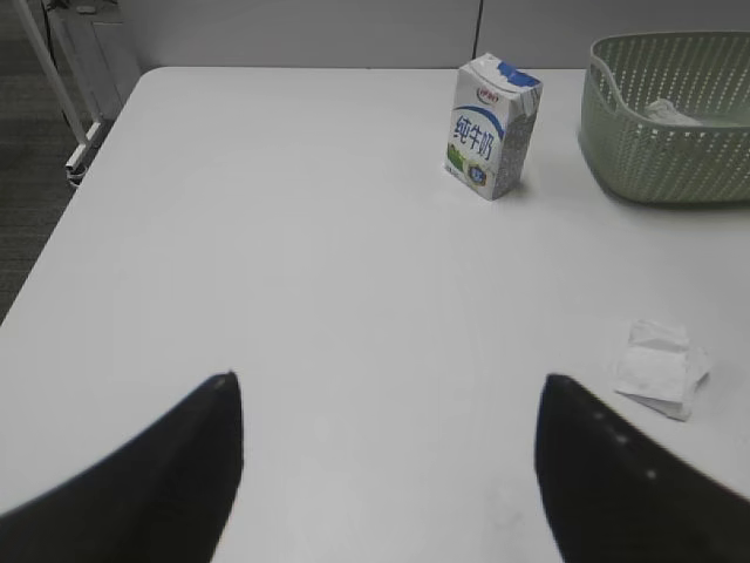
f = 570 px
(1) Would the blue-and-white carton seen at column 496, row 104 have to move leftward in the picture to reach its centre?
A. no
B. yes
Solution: B
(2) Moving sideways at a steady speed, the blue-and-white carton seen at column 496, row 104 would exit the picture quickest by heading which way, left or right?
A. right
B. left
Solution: A
